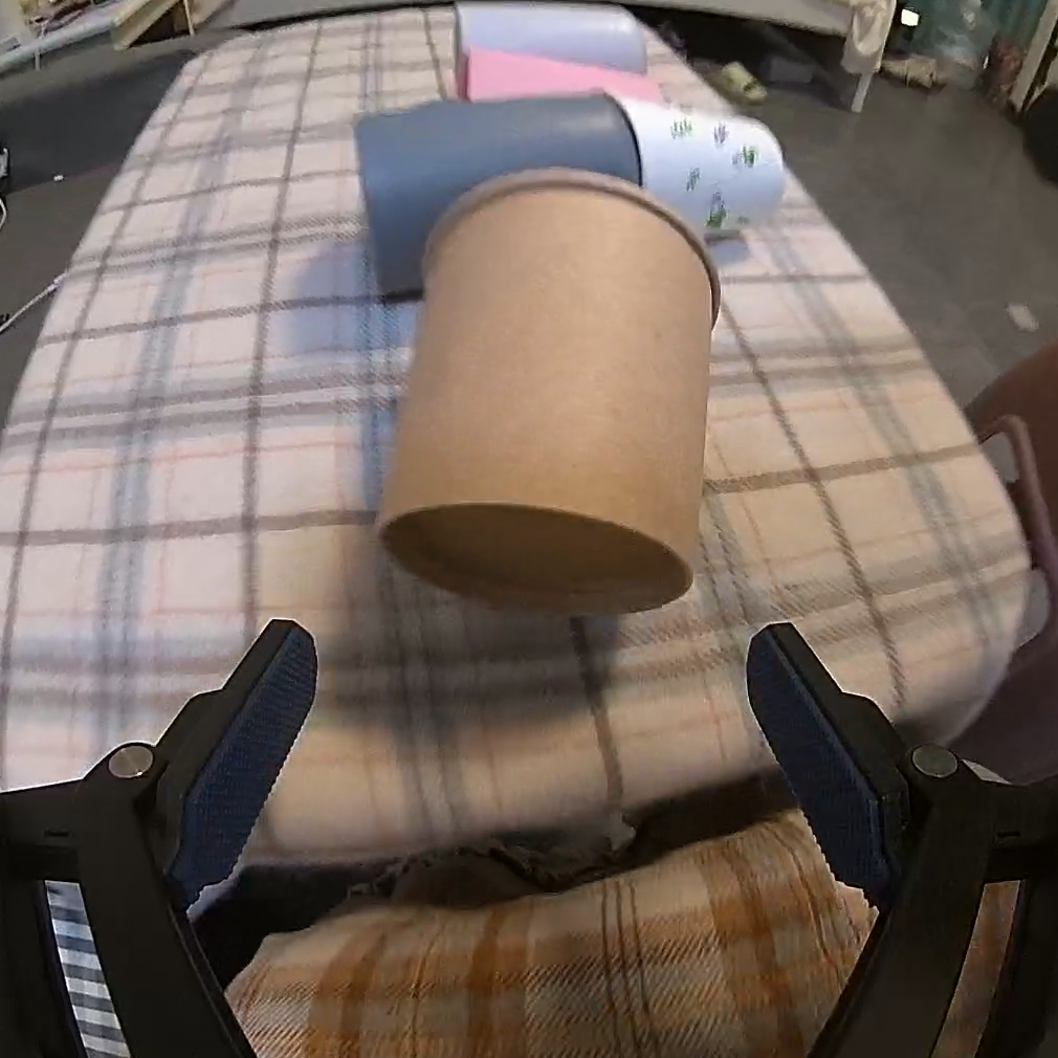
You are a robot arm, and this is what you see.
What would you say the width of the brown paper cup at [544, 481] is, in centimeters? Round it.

Just about 7 cm.

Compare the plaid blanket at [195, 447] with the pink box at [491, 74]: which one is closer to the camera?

The plaid blanket is nearer.

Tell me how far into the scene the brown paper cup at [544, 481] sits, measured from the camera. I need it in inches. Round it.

I'd estimate 5 in.

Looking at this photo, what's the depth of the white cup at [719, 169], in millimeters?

The white cup at [719, 169] sits about 233 mm away.

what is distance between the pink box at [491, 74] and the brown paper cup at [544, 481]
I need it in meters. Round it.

Looks like 0.22 m.

